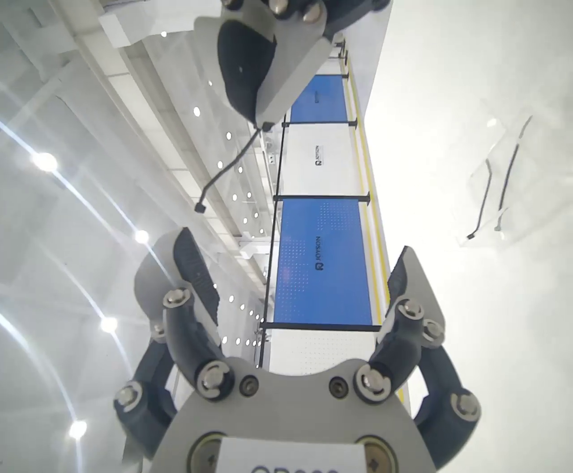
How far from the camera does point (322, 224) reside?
94.48 inches

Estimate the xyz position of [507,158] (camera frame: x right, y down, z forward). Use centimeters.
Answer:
(19.9, -7.3, 18.3)

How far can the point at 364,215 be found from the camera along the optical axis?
244.5 centimetres

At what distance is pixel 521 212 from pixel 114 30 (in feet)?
15.703

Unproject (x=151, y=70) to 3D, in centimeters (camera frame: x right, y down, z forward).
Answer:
(-254.4, -301.1, 366.5)

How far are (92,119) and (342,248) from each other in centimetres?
442.2

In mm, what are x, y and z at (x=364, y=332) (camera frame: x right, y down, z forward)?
(649, 854, 1900)

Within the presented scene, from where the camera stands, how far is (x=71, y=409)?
3089 millimetres

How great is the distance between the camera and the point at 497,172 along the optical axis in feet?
0.641

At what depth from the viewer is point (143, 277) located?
83 millimetres

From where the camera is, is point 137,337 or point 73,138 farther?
point 137,337

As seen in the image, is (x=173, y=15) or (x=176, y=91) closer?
(x=173, y=15)

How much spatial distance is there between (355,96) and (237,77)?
12.825ft

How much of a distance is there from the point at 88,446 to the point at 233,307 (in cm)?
405.2

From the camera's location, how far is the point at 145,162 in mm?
4219

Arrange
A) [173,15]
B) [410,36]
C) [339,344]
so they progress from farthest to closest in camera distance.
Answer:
[173,15]
[339,344]
[410,36]

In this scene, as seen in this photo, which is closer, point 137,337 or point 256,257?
point 137,337

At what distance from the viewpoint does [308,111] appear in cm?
326.4

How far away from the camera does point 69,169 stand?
3068 mm

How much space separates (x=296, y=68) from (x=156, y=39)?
5.372m

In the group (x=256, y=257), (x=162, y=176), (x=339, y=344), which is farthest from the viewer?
(x=256, y=257)

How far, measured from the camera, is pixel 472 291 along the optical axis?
0.741 ft

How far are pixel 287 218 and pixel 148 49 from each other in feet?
13.068
